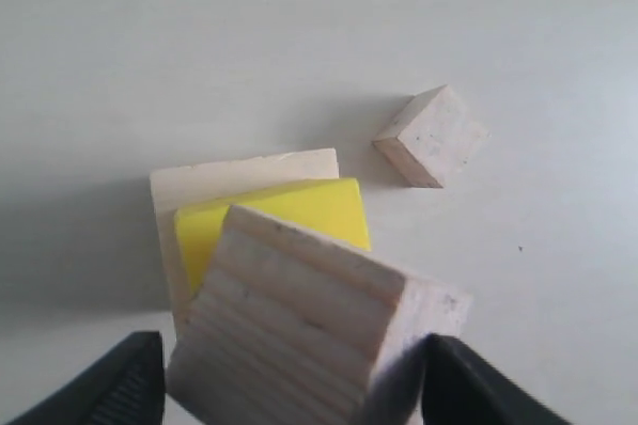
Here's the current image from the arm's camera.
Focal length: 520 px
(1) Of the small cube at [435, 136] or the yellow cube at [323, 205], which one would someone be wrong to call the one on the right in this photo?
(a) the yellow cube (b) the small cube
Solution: a
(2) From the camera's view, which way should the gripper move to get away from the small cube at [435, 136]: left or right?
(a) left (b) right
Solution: a
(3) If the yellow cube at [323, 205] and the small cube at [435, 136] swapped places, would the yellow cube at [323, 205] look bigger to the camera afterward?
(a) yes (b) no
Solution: b
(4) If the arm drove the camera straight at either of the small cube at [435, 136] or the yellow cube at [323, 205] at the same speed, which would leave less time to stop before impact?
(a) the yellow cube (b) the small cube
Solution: a
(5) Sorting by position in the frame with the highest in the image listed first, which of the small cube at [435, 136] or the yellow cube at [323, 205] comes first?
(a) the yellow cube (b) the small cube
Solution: b
